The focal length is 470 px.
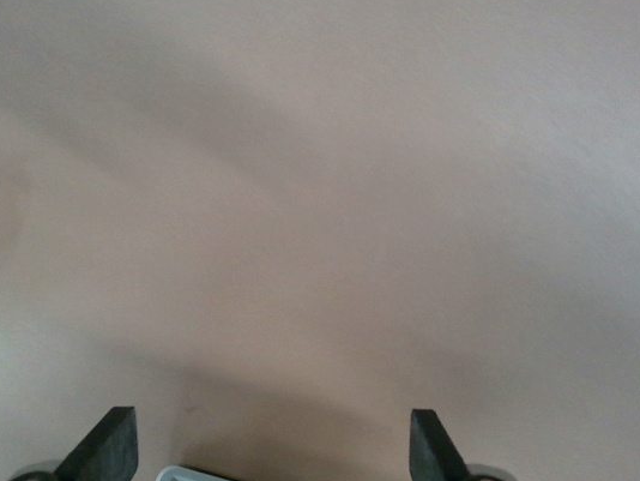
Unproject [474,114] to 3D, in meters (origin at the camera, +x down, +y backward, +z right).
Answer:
(-0.079, -0.299, 0.097)

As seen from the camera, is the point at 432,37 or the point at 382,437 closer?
the point at 432,37

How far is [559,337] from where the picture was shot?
0.355m

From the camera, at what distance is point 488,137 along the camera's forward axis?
0.995ft

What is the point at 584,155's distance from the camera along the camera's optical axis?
30.2 cm

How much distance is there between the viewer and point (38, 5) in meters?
0.299

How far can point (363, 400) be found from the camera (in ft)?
1.306

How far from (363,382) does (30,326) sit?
11.94 inches

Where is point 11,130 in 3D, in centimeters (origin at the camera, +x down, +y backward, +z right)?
(-8.1, -33.5, -22.8)

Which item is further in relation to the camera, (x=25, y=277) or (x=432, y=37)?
(x=25, y=277)

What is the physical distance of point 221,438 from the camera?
43.6 centimetres

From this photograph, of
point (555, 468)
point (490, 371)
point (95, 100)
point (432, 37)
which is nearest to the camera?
point (432, 37)

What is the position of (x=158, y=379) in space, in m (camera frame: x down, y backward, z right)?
(0.128, -0.415, -0.148)

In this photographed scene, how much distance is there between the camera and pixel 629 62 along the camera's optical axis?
27.9 cm

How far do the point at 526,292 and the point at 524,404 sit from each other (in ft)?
0.351

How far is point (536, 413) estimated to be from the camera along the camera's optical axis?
385mm

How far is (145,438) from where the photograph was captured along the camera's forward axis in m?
0.448

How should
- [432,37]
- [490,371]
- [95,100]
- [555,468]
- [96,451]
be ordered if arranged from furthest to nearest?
[555,468] > [490,371] > [95,100] > [432,37] > [96,451]

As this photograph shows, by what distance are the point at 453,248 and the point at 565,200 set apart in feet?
0.255

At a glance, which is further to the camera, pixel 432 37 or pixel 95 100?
pixel 95 100

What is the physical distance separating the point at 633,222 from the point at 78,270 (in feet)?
1.363

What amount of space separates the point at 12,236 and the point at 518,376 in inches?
16.80

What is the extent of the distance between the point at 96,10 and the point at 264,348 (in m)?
0.274
